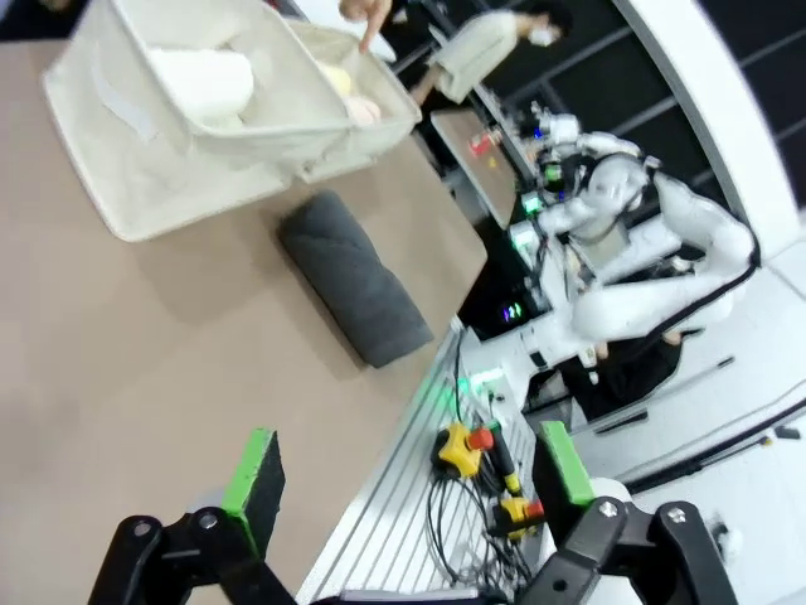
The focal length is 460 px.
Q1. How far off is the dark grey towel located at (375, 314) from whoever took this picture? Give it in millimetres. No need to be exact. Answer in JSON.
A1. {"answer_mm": 494}

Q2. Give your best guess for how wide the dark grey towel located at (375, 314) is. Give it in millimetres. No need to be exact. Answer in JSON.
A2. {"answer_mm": 77}

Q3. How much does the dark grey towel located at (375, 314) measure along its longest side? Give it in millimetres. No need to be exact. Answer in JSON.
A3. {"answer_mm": 199}

